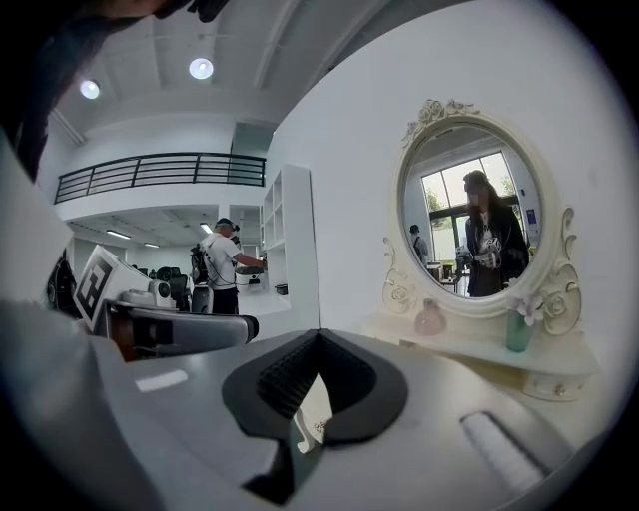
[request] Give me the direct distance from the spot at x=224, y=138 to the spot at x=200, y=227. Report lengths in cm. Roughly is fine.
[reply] ~257 cm
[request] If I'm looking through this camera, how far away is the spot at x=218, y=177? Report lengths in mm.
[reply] The spot at x=218, y=177 sits about 2789 mm away.
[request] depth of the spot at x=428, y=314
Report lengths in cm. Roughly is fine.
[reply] I'd estimate 38 cm.
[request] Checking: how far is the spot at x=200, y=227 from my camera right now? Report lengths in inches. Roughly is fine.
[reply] Maybe 145 in.
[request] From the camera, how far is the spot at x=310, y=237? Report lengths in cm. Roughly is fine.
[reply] 117 cm or so.
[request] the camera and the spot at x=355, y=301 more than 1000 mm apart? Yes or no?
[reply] no
